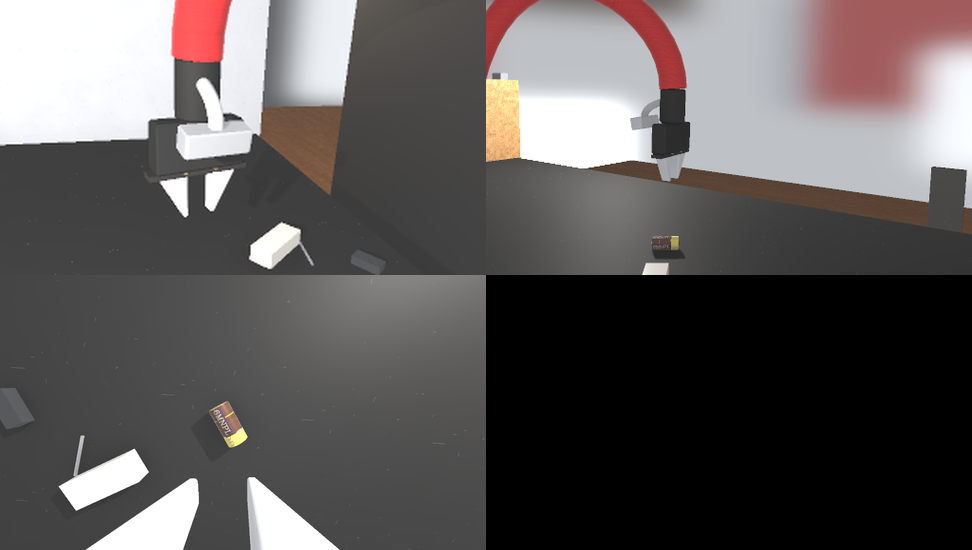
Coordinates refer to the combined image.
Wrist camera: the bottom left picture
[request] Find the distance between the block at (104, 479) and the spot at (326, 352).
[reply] Roughly 0.308 meters
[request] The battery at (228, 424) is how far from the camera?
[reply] Roughly 0.206 meters
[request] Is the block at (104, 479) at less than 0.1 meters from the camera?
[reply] No
